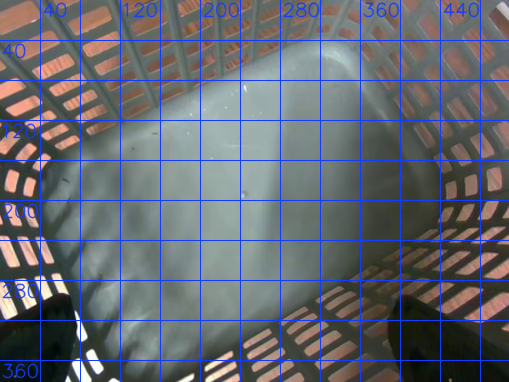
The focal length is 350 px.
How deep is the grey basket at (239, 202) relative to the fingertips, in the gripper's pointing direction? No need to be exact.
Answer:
22 cm
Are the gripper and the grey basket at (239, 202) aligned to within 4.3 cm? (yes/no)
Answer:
No
